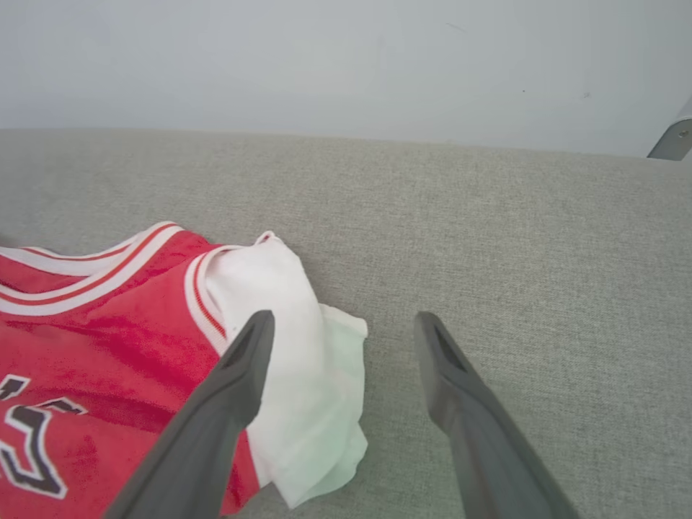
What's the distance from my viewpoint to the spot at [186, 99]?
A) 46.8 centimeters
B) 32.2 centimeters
A) 46.8 centimeters
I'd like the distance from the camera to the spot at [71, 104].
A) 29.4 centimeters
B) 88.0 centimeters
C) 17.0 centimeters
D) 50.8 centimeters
D) 50.8 centimeters
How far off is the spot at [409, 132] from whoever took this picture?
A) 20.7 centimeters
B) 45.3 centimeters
B) 45.3 centimeters
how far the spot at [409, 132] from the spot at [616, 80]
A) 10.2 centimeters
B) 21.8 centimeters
B) 21.8 centimeters
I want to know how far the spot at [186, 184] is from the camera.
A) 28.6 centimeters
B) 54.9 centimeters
A) 28.6 centimeters
